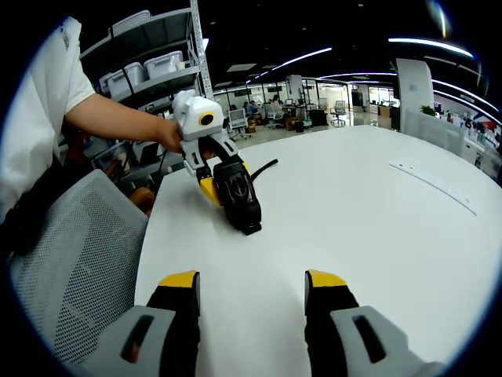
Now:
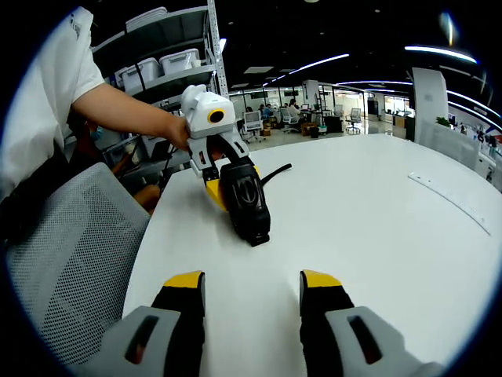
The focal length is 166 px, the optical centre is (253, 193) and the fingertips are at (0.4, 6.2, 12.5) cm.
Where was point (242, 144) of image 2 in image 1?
[231, 143]
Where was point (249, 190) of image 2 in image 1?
[240, 185]
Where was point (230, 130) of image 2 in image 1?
[220, 131]
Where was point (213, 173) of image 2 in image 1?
[206, 172]
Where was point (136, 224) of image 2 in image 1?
[135, 226]
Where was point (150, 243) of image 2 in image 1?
[151, 243]
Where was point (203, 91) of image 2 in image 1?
[193, 96]
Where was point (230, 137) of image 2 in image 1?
[220, 138]
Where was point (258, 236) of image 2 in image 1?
[251, 226]
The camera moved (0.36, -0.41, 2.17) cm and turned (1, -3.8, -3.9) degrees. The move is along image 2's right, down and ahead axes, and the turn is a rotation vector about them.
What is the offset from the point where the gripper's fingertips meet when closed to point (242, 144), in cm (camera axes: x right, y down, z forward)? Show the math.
Match in image 1: (231, 143)
Lens distortion: small
Without the rotation = (231, 143) rotated by (-1, 3.8, 3.9) degrees = (246, 145)
Shift in x = 246 − 242 = 4 px, too small to triangulate
Depth ≈ 28.4 cm
Right of the camera ≈ -1.9 cm
Down from the camera ≈ -8.7 cm
From the fingertips = (right, down, depth) − fingertips = (-1.9, -8.7, 28.4) − (0.4, 6.2, 12.5) = (-2.3, -14.9, 15.9) cm
Would closing now pinch that exact spot? no
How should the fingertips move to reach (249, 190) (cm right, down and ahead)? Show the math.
Match in image 1: (240, 185)
Lens distortion: small
Without the rotation = (240, 185) rotated by (-1, 3.8, 3.9) degrees = (252, 187)
Shift in x = 252 − 249 = 3 px, too small to triangulate
Depth ≈ 18.8 cm
Right of the camera = (x − centre x) × depth ÷ focal length = (249 − 253) × 18.8 ÷ 166 = -0.5 cm
Down from the camera = (y − centre y) × depth ÷ focal length = (190 − 193) × 18.8 ÷ 166 = -0.3 cm
From the fingertips = (right, down, depth) − fingertips = (-0.5, -0.3, 18.8) − (0.4, 6.2, 12.5) = (-0.9, -6.5, 6.3) cm
Would closing now pinch that exact spot? no
